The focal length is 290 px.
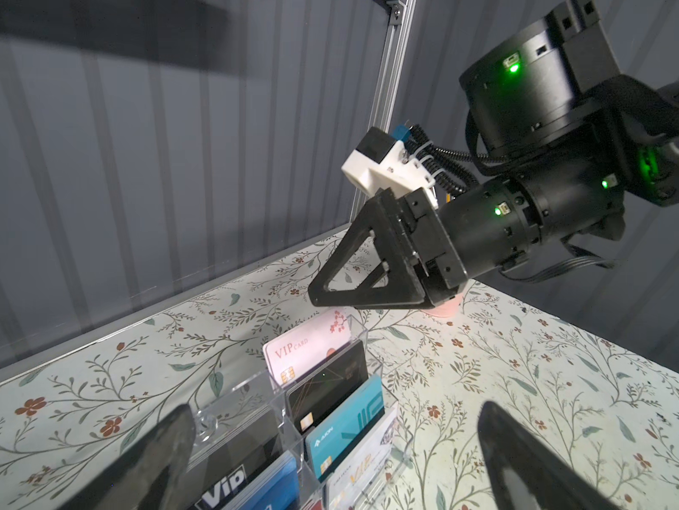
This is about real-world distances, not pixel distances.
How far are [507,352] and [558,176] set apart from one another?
32.3cm

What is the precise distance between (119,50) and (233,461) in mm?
356

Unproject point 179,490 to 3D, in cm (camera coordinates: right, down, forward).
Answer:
(-4.8, 6.6, 8.5)

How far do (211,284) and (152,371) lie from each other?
0.173 meters

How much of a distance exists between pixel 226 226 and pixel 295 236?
17.8cm

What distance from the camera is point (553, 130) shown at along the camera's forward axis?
6.77 inches

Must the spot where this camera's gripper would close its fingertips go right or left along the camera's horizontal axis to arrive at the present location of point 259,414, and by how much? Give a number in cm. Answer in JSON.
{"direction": "left", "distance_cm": 5.1}

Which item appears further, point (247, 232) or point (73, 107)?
point (247, 232)

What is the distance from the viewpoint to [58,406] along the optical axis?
0.846ft

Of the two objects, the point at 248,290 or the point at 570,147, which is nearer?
the point at 570,147

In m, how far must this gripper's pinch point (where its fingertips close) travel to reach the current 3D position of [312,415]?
0.139

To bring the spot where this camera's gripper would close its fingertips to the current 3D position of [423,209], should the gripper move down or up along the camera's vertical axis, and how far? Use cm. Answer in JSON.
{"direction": "up", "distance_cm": 7.9}

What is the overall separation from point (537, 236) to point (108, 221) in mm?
422

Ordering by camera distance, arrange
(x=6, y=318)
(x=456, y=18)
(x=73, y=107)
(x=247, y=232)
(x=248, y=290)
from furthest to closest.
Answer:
1. (x=456, y=18)
2. (x=247, y=232)
3. (x=248, y=290)
4. (x=6, y=318)
5. (x=73, y=107)

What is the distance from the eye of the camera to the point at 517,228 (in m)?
0.188

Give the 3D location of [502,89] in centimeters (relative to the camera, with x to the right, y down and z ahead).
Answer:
(9.9, -9.4, 17.6)

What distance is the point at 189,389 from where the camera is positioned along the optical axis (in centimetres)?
29.3

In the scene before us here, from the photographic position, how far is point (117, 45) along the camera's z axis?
0.275 metres

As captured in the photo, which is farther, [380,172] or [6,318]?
[6,318]

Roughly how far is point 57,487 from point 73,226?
8.86 inches

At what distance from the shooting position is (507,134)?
0.607 ft

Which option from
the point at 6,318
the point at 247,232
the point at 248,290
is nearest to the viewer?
the point at 6,318

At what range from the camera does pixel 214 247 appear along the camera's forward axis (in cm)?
46.0

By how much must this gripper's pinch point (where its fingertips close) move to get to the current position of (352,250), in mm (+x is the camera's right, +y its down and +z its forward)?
(11, -54, 101)

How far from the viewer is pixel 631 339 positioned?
1.728 feet

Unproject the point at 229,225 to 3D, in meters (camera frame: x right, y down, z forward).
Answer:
(-0.181, -0.046, 0.466)

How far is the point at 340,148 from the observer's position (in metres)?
0.625
